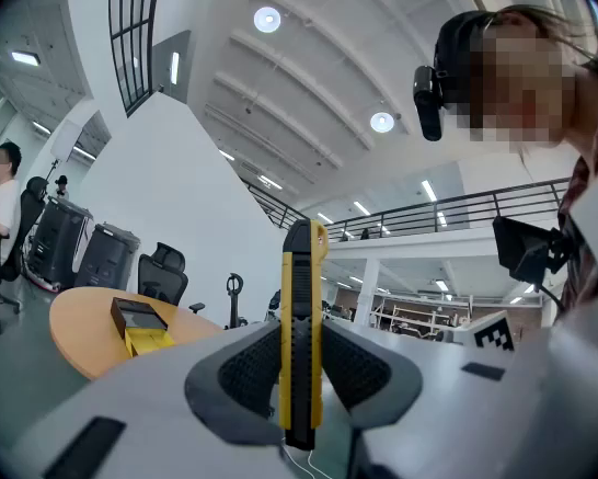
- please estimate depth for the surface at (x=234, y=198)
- 2.93m.
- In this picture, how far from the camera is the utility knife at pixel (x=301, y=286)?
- 0.11m.
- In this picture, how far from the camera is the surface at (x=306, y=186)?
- 7.37m.
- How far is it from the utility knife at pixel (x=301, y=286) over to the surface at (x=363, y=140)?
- 5.98m.
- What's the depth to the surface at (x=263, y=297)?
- 3.11m.
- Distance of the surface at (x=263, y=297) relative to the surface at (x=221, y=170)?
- 2.58m.
